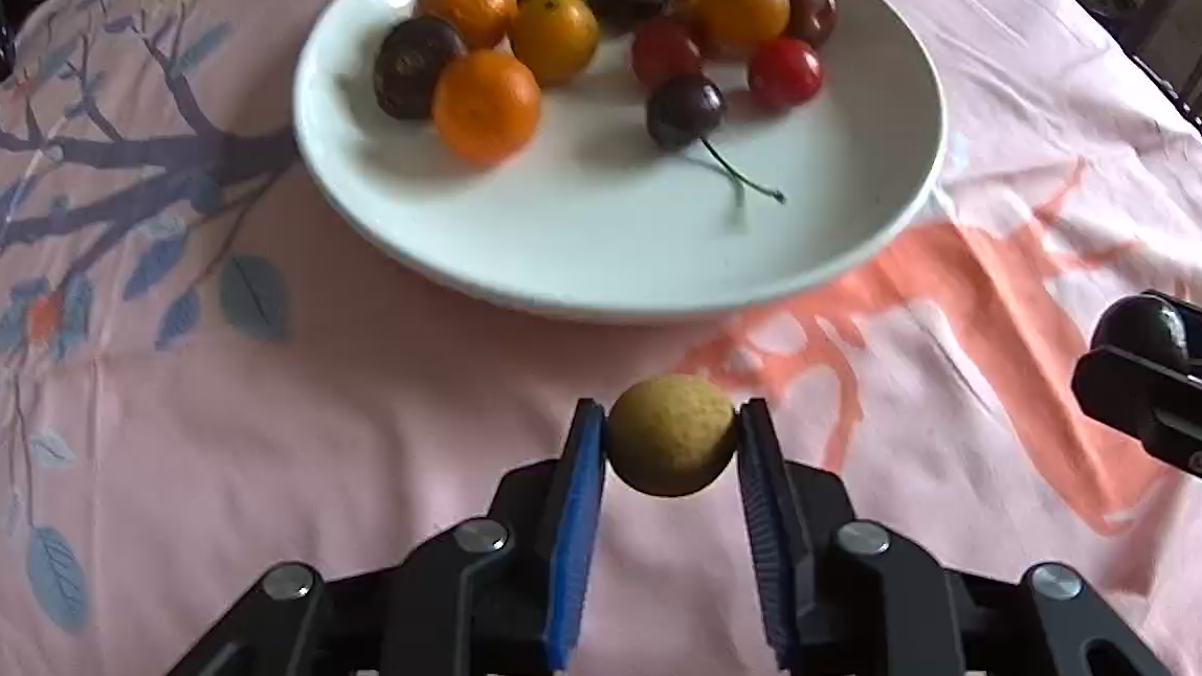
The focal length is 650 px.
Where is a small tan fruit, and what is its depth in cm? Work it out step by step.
Location: (671, 449)
Endpoints: (606, 435), (736, 435)
Size in pixels = 736 - 606 = 130 px
Physical size ~ 2.4 cm
Depth = focal length * physical size / size in pixels = 650 * 2.4 / 130 = 12.0 cm
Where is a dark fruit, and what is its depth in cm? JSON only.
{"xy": [1140, 334], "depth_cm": 12.2}
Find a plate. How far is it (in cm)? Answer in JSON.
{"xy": [617, 258], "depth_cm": 20.6}
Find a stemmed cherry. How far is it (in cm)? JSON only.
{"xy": [685, 112], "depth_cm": 22.2}
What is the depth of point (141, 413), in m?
0.155
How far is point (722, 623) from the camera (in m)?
0.148
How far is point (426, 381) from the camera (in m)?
0.180
